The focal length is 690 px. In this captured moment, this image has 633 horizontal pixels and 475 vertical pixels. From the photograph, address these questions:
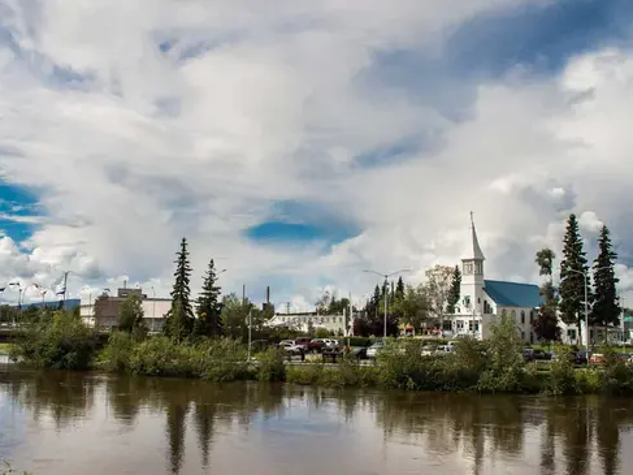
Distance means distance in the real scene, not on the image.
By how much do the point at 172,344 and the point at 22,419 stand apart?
3167 cm

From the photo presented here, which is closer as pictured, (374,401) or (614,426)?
(614,426)

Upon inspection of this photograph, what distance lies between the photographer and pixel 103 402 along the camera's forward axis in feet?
171

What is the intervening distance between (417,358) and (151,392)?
23.1 meters

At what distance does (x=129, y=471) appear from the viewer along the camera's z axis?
29.1m

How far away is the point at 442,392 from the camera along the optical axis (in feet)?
191

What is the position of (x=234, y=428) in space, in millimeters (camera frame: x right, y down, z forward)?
(-4762, 11143, 40297)

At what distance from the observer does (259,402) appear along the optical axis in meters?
52.1

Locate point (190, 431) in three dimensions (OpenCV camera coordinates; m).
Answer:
(-7.15, 11.00, 39.30)

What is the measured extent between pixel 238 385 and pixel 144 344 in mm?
16304

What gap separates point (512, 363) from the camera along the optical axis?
188ft

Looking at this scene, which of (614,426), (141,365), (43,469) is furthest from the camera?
(141,365)

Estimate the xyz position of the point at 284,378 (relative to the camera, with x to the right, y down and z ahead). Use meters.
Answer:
(-3.11, 13.52, 66.43)

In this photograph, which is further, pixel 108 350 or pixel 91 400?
pixel 108 350

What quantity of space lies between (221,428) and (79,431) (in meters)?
7.89

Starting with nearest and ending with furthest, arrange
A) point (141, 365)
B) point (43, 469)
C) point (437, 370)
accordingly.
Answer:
point (43, 469)
point (437, 370)
point (141, 365)

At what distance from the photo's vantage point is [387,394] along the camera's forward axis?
186 ft

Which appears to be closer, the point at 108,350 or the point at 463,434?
the point at 463,434

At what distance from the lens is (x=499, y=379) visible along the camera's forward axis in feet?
187

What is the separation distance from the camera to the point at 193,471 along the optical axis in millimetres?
29147

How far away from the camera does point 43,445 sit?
34.7 m

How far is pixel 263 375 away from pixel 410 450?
3370 cm

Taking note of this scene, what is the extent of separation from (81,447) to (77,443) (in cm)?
125
